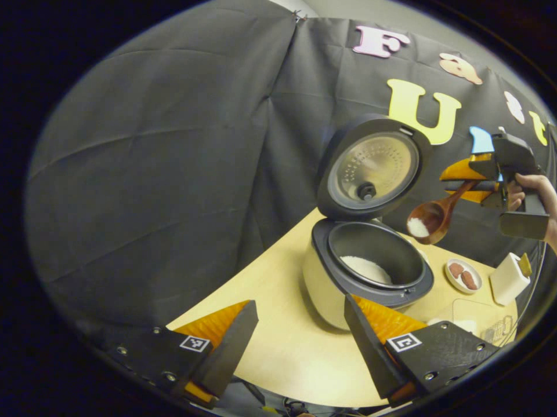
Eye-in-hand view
| depth reading for the point at (157, 150) | 50.7 centimetres |
| deeper object, the point at (215, 153) vs the point at (381, 330) | the point at (215, 153) |
| distance between the point at (357, 135) and the point at (228, 202) | 68.6 centimetres |
| depth offset the point at (228, 202) relative to the point at (348, 348) | 60.3 centimetres |
